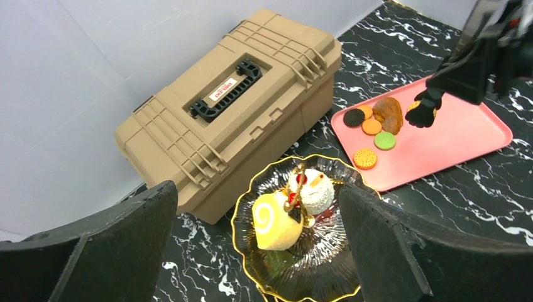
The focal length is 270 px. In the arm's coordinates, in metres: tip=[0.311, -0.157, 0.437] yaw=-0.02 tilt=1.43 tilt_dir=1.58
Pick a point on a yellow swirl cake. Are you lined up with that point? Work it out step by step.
Yellow swirl cake: pixel (278, 231)
Spot straight below the gripper: (297, 254)
Offset right in the picture ≈ -0.013 m
Offset up in the picture ≈ 0.015 m
Picture right, in the arm's axes = (cos(yaw), sin(yaw)) = (cos(-0.02), sin(-0.02)) = (1.000, -0.020)
Picture up, in the arm's axes = (-sin(yaw), cos(yaw)) = (0.020, 1.000)
Move = offset right × picture right + offset up × picture up = -0.013 × (1.000, -0.020) + 0.015 × (0.020, 1.000) = (-0.013, 0.015) m
New position = tip + move = (0.311, -0.157) + (-0.013, 0.015) = (0.298, -0.142) m
Length of the move = √((-0.013)² + 0.015²) = 0.01985 m
Lined up (within 0.02 m)? 0.01985 < 0.02, so yes
